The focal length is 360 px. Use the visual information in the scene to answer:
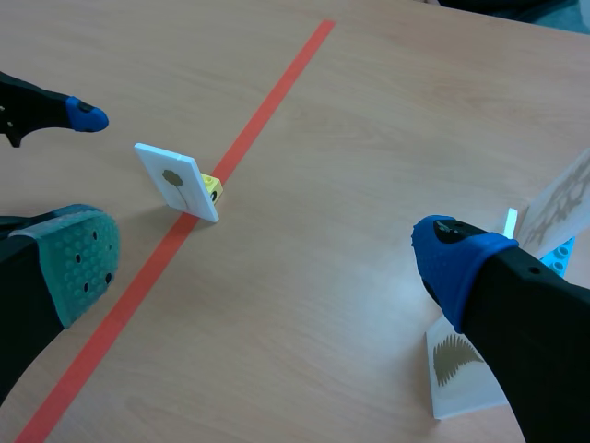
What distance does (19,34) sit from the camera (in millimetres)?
535

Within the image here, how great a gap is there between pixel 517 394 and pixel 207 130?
403 millimetres

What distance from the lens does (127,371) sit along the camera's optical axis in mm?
292

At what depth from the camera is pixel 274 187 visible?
0.378m

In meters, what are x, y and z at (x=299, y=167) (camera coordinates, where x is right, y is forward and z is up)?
(-0.002, 0.390, 0.056)

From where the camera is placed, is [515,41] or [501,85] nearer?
[501,85]

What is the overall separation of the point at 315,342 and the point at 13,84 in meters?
0.303

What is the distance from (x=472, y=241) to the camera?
3.53 inches

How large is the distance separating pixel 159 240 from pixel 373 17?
0.432m

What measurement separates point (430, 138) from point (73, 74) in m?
0.473

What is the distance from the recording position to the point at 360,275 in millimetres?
328

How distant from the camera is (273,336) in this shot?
0.303 metres

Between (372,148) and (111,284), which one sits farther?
(372,148)

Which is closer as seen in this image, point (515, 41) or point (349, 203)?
point (349, 203)

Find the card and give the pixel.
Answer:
(176,181)

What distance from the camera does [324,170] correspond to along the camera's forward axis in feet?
1.271

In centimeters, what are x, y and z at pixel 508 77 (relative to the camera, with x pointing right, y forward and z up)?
(26.1, 44.8, 18.0)

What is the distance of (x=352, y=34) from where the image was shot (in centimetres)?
50.2
